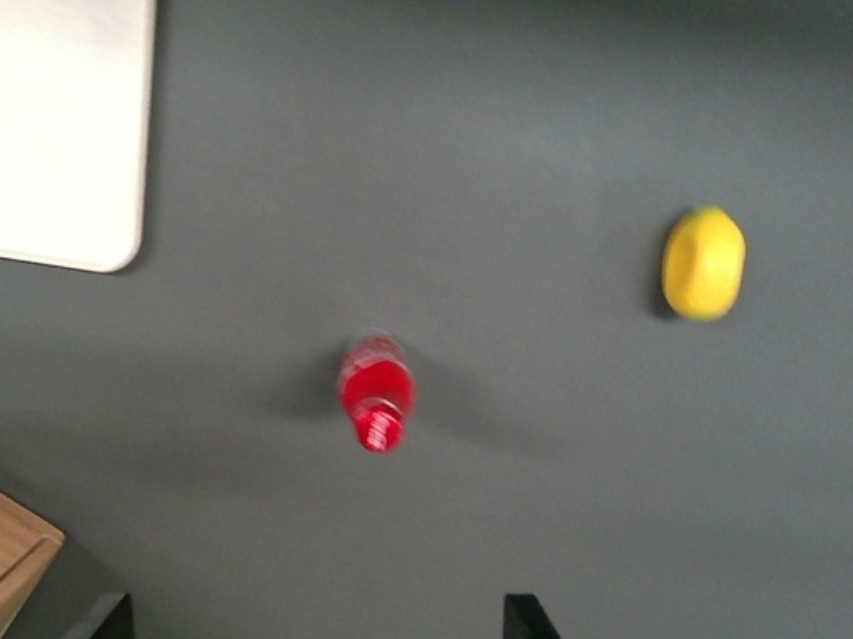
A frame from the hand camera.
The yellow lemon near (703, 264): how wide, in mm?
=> around 59 mm
